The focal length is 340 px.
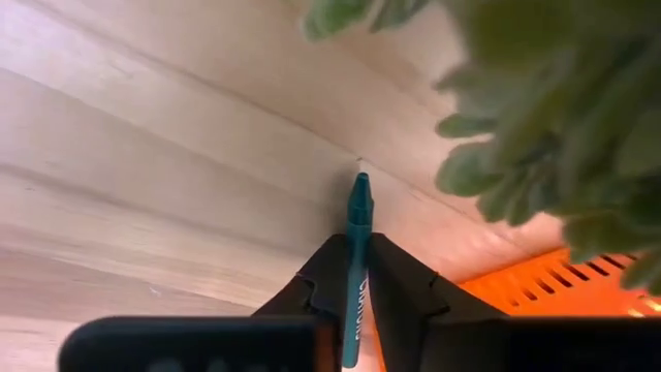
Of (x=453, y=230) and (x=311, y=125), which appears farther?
(x=453, y=230)

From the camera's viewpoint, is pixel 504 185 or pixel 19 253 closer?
pixel 19 253

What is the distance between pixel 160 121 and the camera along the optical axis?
0.074 m

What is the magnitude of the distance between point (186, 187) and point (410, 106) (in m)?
0.060

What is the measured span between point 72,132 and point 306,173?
0.052 metres

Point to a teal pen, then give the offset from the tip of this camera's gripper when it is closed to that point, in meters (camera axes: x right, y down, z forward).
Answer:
(358, 221), offset (-0.002, -0.009, -0.013)

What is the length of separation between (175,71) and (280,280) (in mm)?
67

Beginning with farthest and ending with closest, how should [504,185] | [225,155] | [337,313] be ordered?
[504,185], [225,155], [337,313]

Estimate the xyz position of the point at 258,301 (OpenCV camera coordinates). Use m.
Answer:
(-0.022, 0.037, 0.108)

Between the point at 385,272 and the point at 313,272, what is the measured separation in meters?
0.019

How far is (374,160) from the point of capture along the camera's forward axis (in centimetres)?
9.1

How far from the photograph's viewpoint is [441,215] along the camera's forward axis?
10.7 cm

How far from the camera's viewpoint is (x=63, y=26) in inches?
2.43

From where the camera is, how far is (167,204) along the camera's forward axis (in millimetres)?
84

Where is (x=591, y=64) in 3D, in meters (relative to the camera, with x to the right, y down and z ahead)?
(0.062, -0.029, 0.079)

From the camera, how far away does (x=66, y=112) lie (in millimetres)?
69

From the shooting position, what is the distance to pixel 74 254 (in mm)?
86

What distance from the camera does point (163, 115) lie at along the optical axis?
0.073 metres

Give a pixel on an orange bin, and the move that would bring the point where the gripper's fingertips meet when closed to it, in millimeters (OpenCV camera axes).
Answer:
[537, 284], offset (67, 17, 13)
